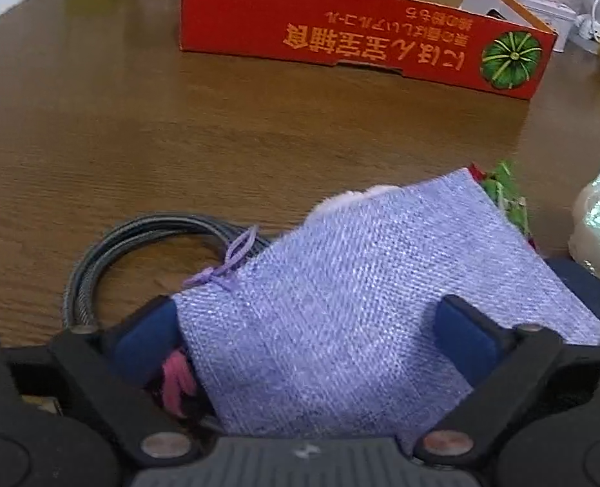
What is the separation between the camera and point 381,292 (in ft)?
0.509

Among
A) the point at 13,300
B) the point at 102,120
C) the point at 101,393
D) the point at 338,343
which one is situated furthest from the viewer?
the point at 102,120

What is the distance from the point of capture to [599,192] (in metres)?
0.208

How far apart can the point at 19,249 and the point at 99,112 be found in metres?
0.128

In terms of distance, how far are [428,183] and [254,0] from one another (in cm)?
23.6

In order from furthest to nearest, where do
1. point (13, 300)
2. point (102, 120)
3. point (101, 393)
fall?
point (102, 120)
point (13, 300)
point (101, 393)

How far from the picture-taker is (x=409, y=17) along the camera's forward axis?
1.137ft

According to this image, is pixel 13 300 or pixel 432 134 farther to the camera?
pixel 432 134

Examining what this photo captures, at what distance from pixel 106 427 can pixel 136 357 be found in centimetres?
5.3

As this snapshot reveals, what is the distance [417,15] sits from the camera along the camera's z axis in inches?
13.56

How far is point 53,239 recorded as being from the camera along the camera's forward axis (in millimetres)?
206

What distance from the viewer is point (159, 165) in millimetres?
256

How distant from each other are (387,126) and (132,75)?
0.193 metres

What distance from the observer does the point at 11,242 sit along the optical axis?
20.0cm

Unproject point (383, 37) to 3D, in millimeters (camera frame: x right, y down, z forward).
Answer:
(68, -166, 360)

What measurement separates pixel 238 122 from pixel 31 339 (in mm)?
188

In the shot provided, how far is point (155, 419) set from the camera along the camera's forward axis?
7.0cm

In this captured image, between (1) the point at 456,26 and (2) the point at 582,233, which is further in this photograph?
(1) the point at 456,26

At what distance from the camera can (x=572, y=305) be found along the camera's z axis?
0.168 meters

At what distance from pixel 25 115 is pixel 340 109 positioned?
0.726 ft

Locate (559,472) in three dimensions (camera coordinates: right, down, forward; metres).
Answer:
(0.034, 0.032, 0.052)

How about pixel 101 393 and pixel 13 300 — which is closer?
pixel 101 393

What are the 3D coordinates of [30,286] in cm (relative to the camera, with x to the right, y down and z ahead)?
(-11.6, 2.1, 18.5)
